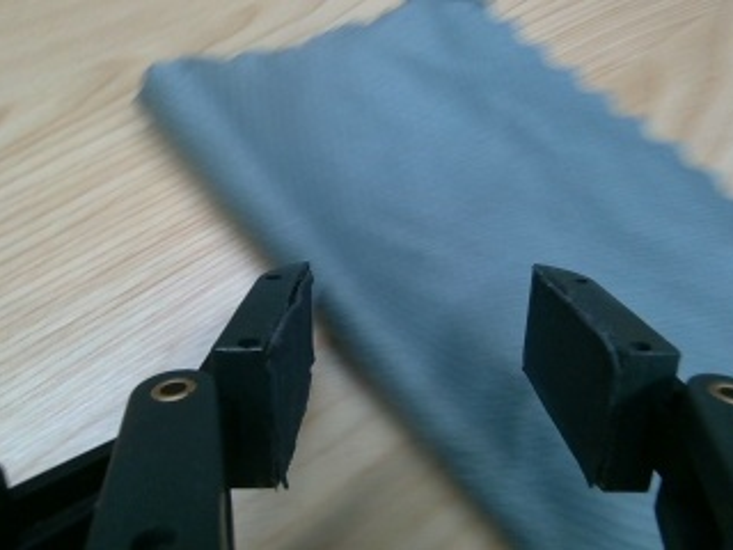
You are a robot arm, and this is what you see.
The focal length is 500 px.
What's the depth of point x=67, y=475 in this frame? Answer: 0.062 metres
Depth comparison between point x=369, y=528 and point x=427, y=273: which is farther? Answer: point x=427, y=273
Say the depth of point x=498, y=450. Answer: 0.103 metres
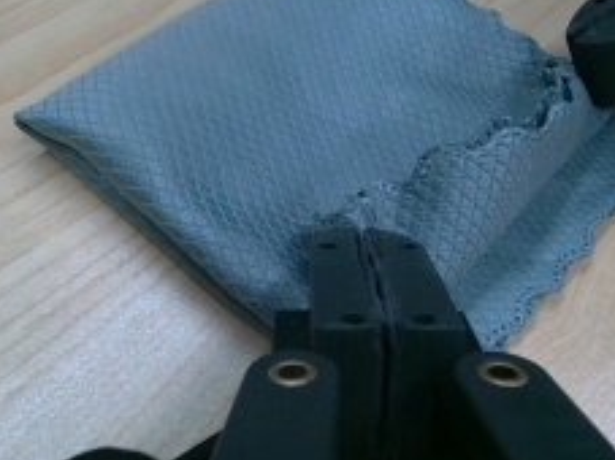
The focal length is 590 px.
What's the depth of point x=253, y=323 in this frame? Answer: 0.109 metres
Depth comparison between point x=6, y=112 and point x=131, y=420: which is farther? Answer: point x=6, y=112
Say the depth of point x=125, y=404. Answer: 0.109 metres
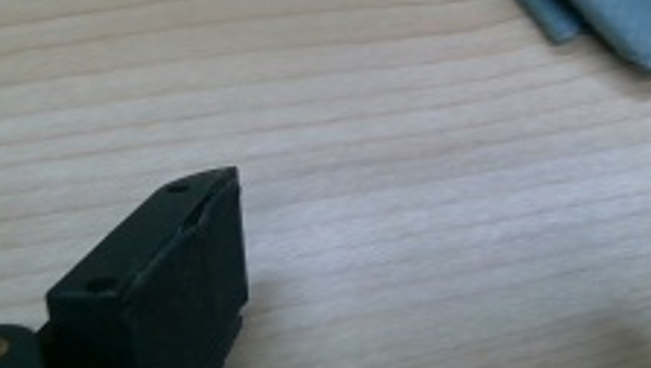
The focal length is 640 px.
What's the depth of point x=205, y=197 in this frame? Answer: 0.083 metres
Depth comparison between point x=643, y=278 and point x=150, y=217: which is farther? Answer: point x=643, y=278
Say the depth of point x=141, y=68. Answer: 0.136 metres
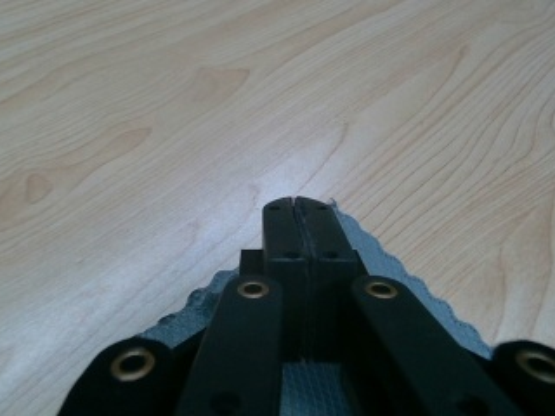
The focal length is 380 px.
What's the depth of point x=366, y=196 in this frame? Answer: 0.185 metres
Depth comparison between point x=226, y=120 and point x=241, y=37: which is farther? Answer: point x=241, y=37
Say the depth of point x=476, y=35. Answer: 0.259 metres
